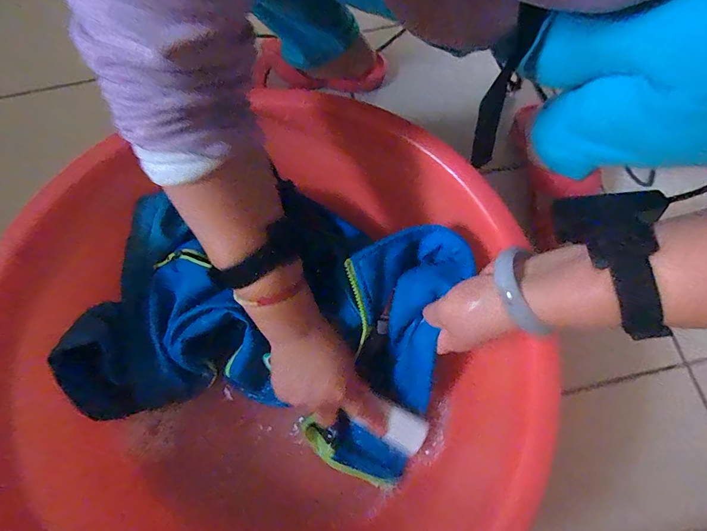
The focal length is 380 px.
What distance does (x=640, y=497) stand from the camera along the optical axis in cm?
45.8

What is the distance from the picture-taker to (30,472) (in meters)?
0.353

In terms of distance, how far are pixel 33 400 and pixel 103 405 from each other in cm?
6.0

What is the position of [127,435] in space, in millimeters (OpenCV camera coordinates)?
(-243, 182, 407)

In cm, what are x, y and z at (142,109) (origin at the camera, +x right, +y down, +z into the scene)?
(-12.0, -8.9, 21.6)

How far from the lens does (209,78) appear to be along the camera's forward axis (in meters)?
0.215

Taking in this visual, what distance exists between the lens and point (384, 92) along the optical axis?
23.54 inches

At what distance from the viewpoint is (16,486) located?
1.128 feet

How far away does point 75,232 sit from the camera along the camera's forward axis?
1.235 feet

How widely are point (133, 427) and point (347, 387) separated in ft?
0.799

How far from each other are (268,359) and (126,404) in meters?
0.172

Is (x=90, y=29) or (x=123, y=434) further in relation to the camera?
(x=123, y=434)

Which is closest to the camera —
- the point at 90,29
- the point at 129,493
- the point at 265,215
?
the point at 90,29

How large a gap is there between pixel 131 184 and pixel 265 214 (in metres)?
0.187

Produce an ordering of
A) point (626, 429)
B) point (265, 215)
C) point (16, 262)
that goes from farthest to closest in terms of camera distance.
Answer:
point (626, 429)
point (16, 262)
point (265, 215)

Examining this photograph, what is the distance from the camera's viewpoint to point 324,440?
1.367ft

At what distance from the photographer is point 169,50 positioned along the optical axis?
0.634ft

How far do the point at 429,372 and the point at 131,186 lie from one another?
0.366 metres

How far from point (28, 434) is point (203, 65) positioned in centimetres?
38.3

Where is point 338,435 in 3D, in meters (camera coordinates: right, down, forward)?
(-0.017, 0.189, 0.421)

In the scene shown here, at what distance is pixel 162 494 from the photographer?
40.0cm

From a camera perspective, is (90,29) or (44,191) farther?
(44,191)

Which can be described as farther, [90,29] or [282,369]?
[282,369]
